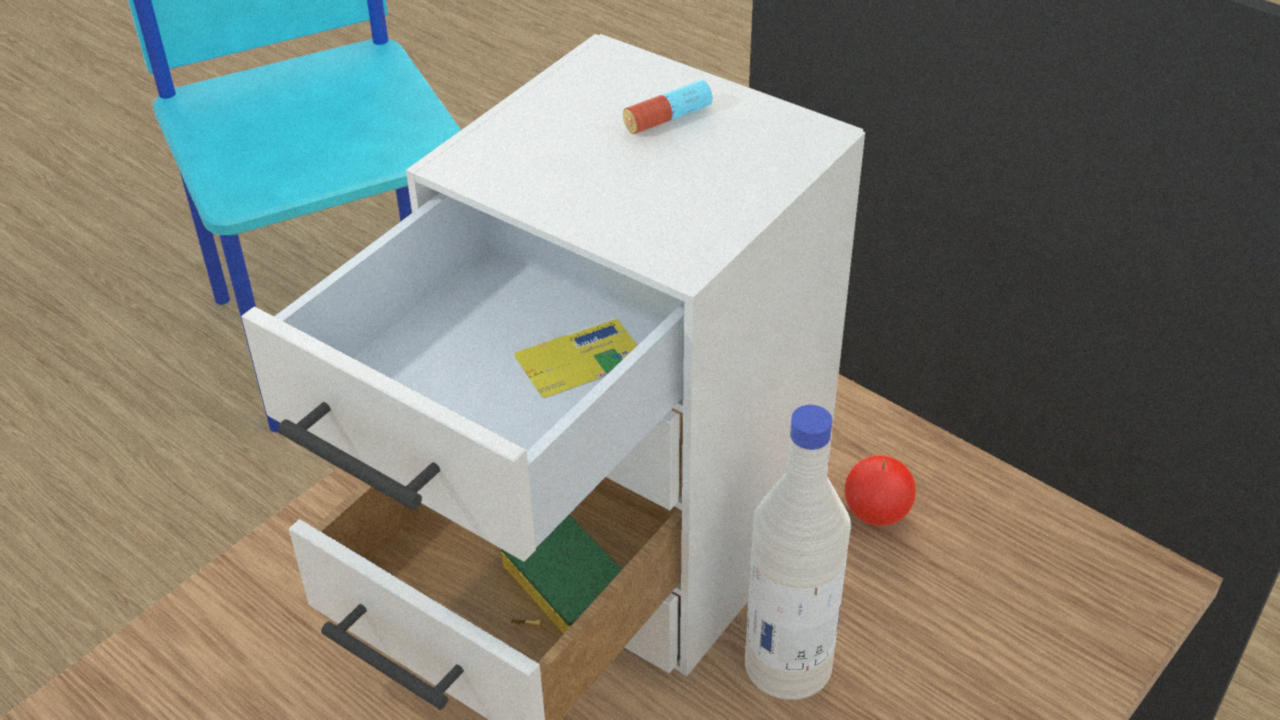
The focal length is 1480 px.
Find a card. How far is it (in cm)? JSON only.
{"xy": [576, 357], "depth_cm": 109.3}
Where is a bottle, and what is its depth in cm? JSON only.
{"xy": [797, 568], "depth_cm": 113.9}
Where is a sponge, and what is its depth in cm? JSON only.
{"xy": [564, 572], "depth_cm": 118.2}
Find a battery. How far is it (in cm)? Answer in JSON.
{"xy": [667, 106], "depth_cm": 112.2}
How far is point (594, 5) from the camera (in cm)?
362.3
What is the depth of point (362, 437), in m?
0.988
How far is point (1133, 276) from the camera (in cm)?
154.8
